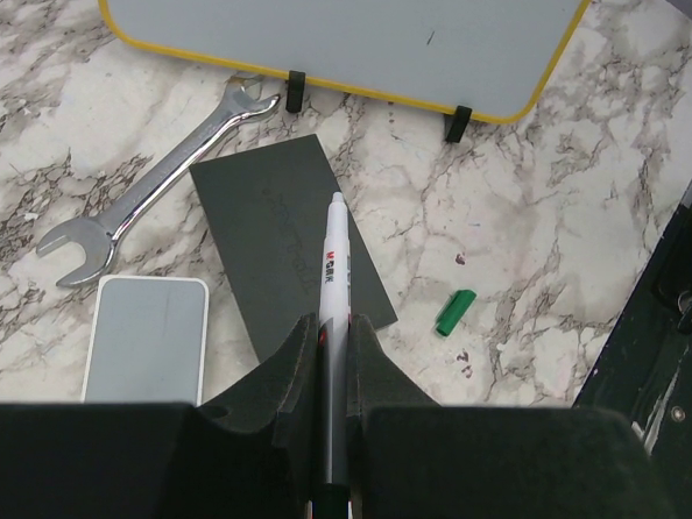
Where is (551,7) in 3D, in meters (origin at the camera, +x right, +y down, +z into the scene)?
(0.145, -0.178, 0.319)

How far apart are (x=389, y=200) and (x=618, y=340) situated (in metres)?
0.226

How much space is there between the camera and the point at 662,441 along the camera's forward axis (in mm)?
352

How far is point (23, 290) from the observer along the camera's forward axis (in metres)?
0.307

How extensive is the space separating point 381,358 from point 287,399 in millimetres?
30

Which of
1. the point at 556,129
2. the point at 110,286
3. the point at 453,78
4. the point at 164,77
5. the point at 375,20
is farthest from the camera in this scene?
the point at 556,129

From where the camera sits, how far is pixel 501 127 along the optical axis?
1.401 feet

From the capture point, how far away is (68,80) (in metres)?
0.362

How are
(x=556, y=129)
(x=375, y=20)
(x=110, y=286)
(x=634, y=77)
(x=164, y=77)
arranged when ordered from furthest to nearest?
(x=634, y=77)
(x=556, y=129)
(x=164, y=77)
(x=375, y=20)
(x=110, y=286)

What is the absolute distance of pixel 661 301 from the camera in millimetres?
395

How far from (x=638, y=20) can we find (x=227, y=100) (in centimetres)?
47.7

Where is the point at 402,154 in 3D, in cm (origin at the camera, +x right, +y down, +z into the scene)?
(4.9, -9.1, 39.7)

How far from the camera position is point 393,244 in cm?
36.7

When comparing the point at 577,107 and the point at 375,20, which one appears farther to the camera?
the point at 577,107

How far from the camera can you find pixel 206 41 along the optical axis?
35.8cm

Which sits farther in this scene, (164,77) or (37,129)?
(164,77)

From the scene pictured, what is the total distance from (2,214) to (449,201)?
1.098ft

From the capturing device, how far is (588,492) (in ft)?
0.101

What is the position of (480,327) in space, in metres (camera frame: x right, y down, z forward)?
(0.107, 0.054, 0.358)

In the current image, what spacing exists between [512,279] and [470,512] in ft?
1.215

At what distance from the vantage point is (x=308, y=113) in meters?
0.393

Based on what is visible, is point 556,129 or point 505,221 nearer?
point 505,221

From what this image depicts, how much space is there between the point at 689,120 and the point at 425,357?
0.404 meters
